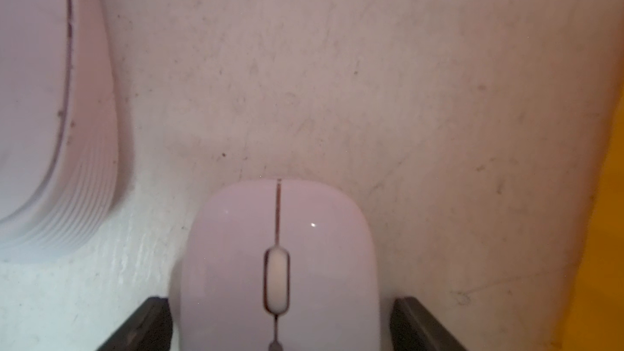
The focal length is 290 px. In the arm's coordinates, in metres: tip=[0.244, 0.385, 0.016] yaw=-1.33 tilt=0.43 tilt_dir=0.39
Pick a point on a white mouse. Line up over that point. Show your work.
White mouse: at (276, 295)
Going straight down, the gripper lands at: (293, 304)
Gap right in the image ≈ -0.004 m
Gap up in the image ≈ 0.014 m
Image right, in the arm's axes = (cos(yaw), sin(yaw)) = (cos(-1.33), sin(-1.33)) = (0.238, -0.971)
Image up, in the arm's axes = (-sin(yaw), cos(yaw)) = (0.971, 0.238)
Move = gap right · image right + gap up · image up = -0.004 · (0.238, -0.971) + 0.014 · (0.971, 0.238) = (0.013, 0.007) m
Goal = tip + move = (0.244, 0.385) + (0.013, 0.007) = (0.257, 0.392) m
Distance to move = √(0.013² + 0.007²) = 0.015 m
Lined up before moving (within 0.02 m)? 0.015 < 0.02, so yes
